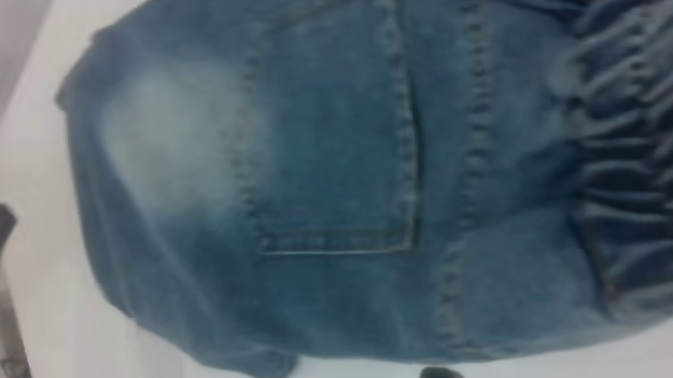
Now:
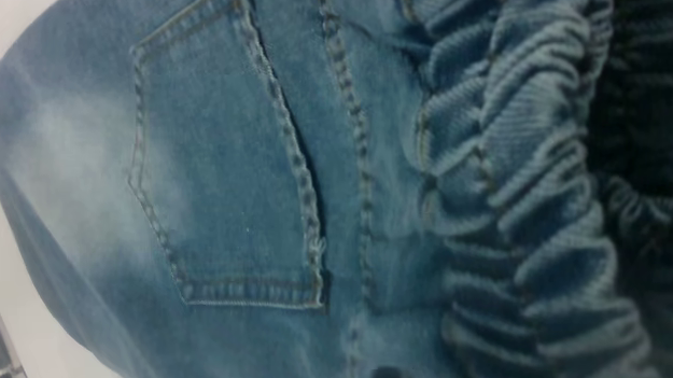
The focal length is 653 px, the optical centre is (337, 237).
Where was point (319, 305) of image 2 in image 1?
[407, 246]
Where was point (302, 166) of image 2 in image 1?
[408, 128]
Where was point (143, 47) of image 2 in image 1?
[269, 23]
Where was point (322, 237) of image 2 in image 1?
[418, 189]
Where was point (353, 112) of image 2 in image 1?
[478, 75]
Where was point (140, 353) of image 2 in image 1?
[200, 302]
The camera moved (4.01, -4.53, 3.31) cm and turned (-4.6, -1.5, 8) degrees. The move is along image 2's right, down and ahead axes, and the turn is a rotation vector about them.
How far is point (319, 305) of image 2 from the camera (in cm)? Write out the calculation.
In image 1: (407, 246)
Lens distortion: small
With the camera's turn undone = (407, 246) rotated by (4.6, 1.5, -8) degrees = (421, 183)
Parallax in y = 183 - 305 = -122 px
Pixels from centre = 183 - 237 = -54 px
Depth = (focal length * move down - pixels from centre * move ahead) / parallax = (653 * (-4.53) - (-54) * 3.31) / (-122) = (-2958.09 - (-178.74)) / (-122) = -2779.35 / (-122) = 22.8 cm
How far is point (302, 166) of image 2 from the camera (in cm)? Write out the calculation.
In image 1: (408, 128)
Lens distortion: small
With the camera's turn undone = (408, 128) rotated by (4.6, 1.5, -8) degrees = (407, 63)
Parallax in x = 407 - 302 = 105 px
Pixels from centre = 407 - 337 = 70 px
Depth = (focal length * move right - pixels from centre * move ahead) / parallax = (653 * 4.01 - 70 * 3.31) / 105 = (2618.53 - 231.7) / 105 = 2386.83 / 105 = 22.7 cm
